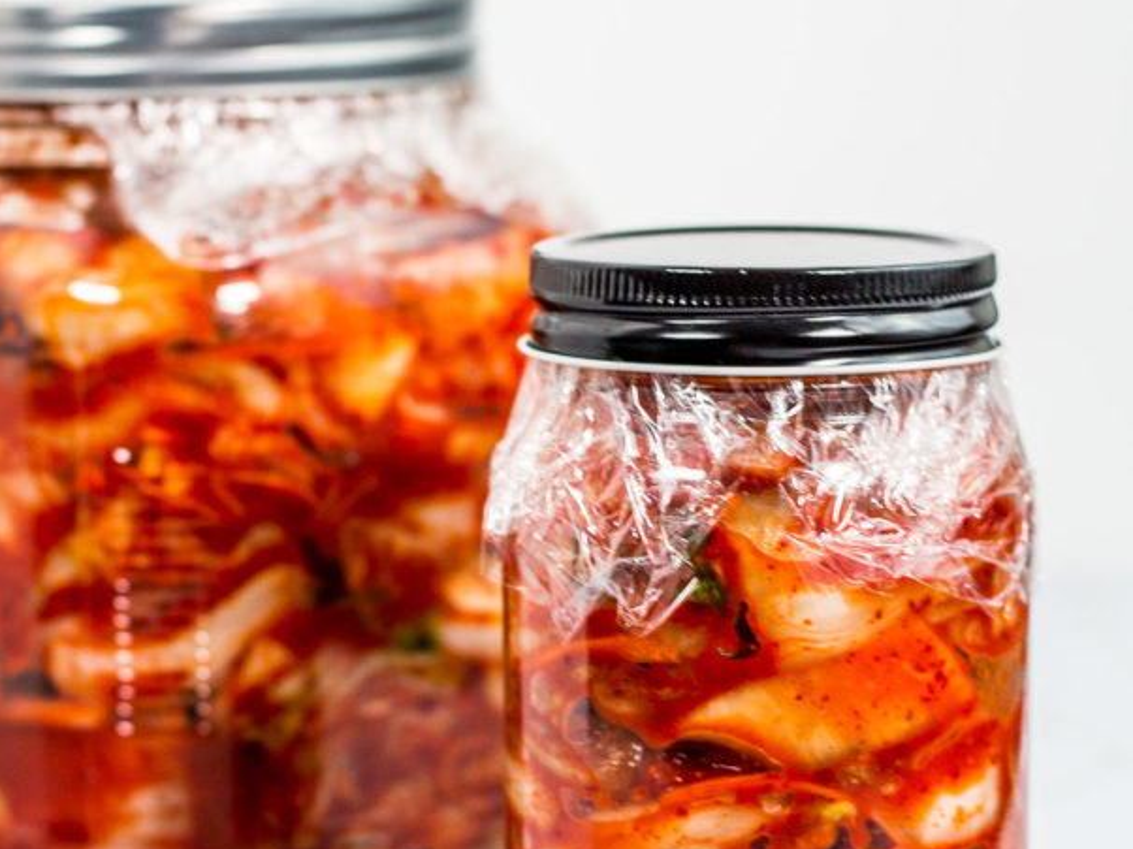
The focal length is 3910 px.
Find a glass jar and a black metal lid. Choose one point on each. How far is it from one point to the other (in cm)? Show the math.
Glass jar: pixel (765, 701), depth ≈ 71.0 cm
Black metal lid: pixel (761, 300), depth ≈ 69.9 cm
Offset in the image plane ≈ 7.2 cm
Depth offset = 71.0 - 69.9 = 1.1 cm
Straight-line distance = √(offset in the image plane² + depth offset²) = √(7.2² + 1.1²) = 7.3 cm
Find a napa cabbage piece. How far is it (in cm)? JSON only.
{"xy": [844, 701], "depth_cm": 71.0}
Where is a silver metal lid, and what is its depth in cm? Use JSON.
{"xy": [168, 34], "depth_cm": 82.6}
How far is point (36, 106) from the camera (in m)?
0.834
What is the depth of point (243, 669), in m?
0.829
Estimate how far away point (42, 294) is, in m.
0.817
